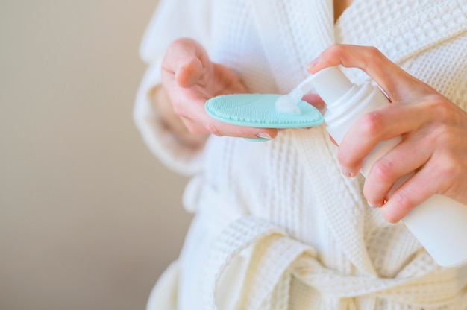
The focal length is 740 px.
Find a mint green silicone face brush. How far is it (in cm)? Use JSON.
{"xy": [260, 112], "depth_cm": 52.6}
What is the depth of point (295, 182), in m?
0.67
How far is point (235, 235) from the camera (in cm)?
66.7
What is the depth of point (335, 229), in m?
0.64
